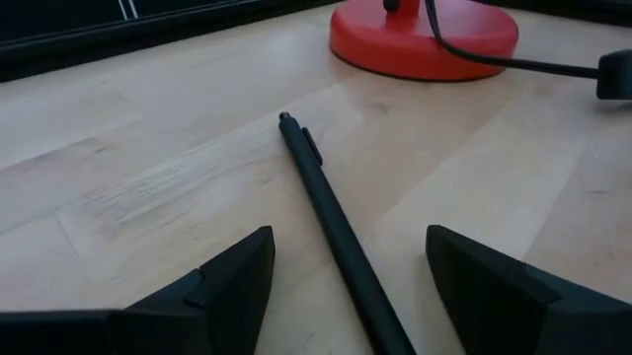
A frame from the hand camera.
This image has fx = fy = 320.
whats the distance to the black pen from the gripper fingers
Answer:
3.6 centimeters
